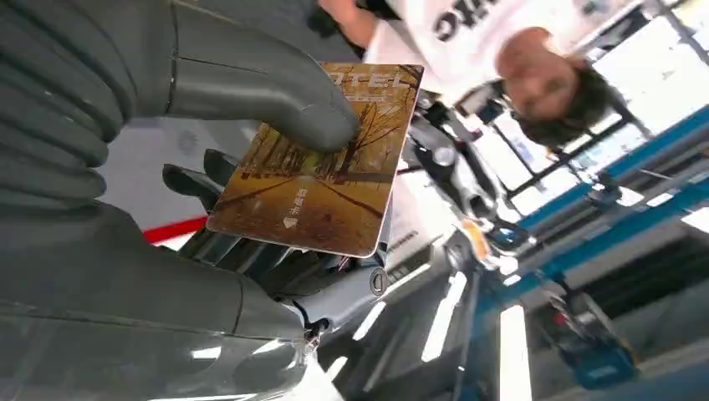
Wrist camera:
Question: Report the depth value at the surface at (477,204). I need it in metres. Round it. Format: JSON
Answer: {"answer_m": 1.7}

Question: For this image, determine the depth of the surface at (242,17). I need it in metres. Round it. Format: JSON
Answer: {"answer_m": 1.7}

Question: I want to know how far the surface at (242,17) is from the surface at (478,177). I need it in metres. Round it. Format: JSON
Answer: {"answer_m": 1.3}

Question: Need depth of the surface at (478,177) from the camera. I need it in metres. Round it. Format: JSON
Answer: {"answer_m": 1.7}

